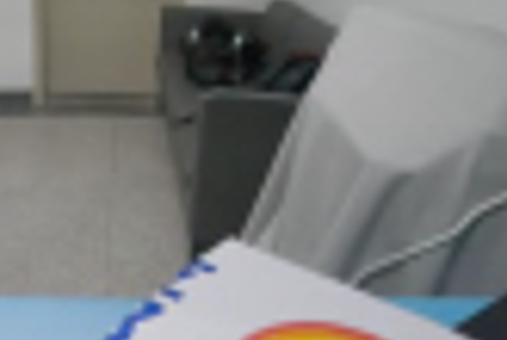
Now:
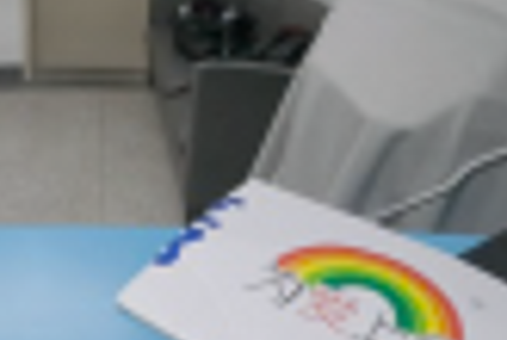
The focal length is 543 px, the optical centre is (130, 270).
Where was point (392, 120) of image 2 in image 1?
[394, 162]
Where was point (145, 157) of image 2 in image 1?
[153, 186]
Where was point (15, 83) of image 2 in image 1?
[26, 108]
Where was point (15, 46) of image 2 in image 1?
[26, 71]
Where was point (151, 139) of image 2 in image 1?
[160, 167]
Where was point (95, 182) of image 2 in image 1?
[102, 212]
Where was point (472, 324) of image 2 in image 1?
out of view
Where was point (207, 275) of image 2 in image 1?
out of view
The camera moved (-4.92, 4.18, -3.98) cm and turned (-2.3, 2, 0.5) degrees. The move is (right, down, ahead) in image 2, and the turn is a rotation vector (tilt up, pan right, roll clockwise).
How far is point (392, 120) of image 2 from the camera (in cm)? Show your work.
In image 1: (394, 162)
Lens distortion: too large to triangulate
Estimated depth ~ 67.9 cm
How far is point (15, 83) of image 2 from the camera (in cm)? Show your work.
In image 1: (26, 108)
Lens distortion: too large to triangulate
Estimated depth ~ 326.0 cm
